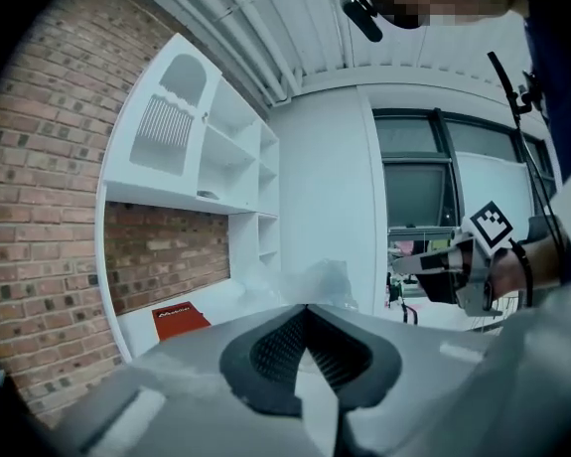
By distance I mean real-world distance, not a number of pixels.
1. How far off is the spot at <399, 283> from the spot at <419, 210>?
834 mm.
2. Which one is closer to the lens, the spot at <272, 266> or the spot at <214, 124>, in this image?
The spot at <214, 124>.
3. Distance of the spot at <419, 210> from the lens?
1257 mm.
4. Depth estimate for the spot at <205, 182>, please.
783 mm.
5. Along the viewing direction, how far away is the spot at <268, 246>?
1118 mm.
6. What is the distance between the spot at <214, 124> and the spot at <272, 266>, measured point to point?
1039 mm.
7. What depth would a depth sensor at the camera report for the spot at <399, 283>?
1124 mm.
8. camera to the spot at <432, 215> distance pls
1201 mm.
